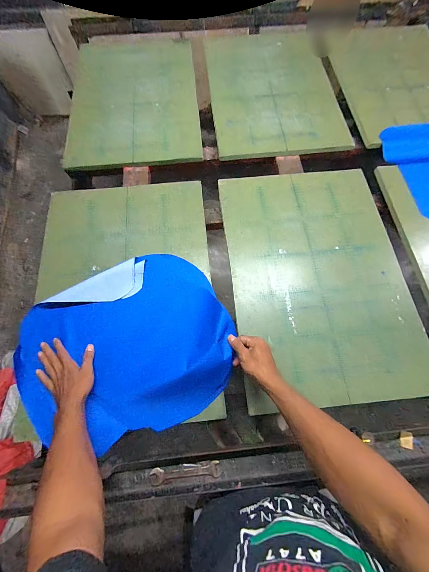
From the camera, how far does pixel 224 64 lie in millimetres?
932

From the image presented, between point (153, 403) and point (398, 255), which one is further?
point (398, 255)

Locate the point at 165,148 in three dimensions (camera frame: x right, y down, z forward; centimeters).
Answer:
(-16.0, -44.6, 81.2)

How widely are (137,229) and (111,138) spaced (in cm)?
35.3

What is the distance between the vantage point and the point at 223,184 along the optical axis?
2.408 feet

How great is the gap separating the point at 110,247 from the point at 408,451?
834 mm

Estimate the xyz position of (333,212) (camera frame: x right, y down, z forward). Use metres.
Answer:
(0.344, -0.215, 0.727)

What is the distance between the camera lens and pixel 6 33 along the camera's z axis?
4.671ft

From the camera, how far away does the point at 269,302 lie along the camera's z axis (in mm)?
625

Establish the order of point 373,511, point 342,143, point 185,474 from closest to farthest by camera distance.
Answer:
point 373,511 → point 185,474 → point 342,143

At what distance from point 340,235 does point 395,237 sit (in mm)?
153

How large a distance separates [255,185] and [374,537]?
74.0 centimetres

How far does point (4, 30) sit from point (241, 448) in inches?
92.25

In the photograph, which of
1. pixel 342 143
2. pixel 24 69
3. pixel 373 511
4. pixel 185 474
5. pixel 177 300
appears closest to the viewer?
pixel 373 511

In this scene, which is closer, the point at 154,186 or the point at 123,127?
the point at 154,186

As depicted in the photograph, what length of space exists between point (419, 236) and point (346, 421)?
0.521m

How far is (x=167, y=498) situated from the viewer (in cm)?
47.0

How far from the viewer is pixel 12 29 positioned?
1417 mm

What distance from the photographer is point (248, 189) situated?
731mm

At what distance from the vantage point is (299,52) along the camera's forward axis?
2.987 ft

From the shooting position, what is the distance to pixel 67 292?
1.970ft

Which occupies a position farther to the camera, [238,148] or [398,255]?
[238,148]

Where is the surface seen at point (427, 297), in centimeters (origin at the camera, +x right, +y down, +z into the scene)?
(54.1, 3.0, 63.4)
